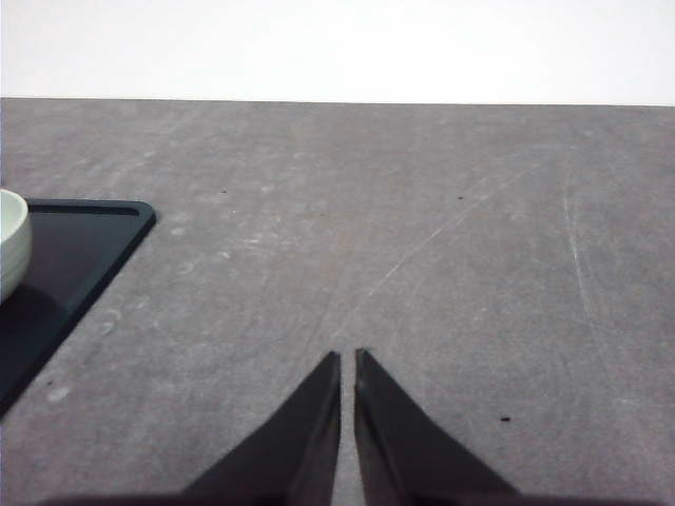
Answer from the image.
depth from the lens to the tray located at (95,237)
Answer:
15.2 inches
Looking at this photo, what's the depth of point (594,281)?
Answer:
13.5 inches
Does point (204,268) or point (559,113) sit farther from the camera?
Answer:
point (559,113)
